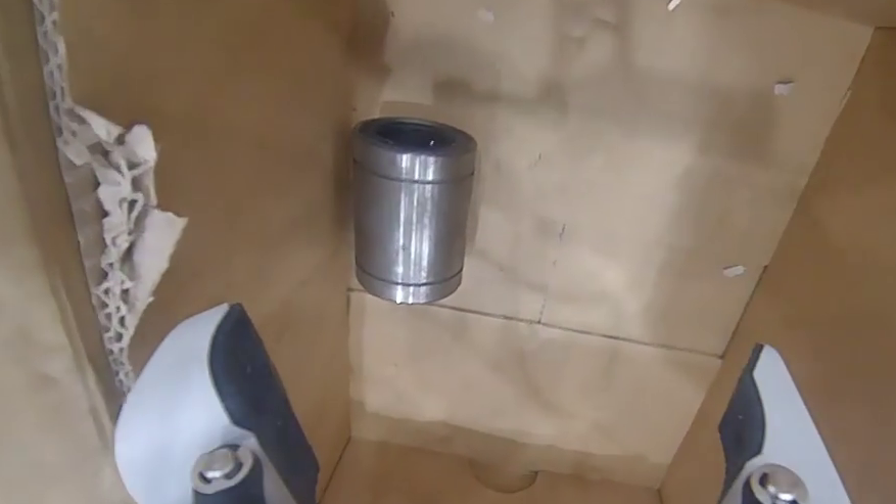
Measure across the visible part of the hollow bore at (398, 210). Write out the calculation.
Real size ≈ 5.1 cm
Opposite edges: (352, 210), (474, 210)
Apparent size = 474 − 352 = 122 px
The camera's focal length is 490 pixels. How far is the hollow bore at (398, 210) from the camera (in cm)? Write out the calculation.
Distance from the camera = focal length × real size / apparent size = 490 × 5.1 / 122 = 20.5 cm
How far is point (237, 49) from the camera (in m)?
0.126
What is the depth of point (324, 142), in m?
0.196
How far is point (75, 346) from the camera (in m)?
0.105
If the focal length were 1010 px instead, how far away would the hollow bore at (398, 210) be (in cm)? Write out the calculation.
Distance from the camera = focal length × real size / apparent size = 1010 × 5.1 / 122 = 42.2 cm
